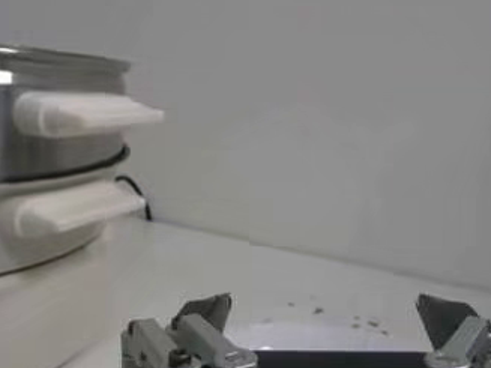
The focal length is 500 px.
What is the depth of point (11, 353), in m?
0.314
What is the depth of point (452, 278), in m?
0.612
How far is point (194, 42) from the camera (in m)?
0.648
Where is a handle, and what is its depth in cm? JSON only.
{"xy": [51, 114], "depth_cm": 27.3}
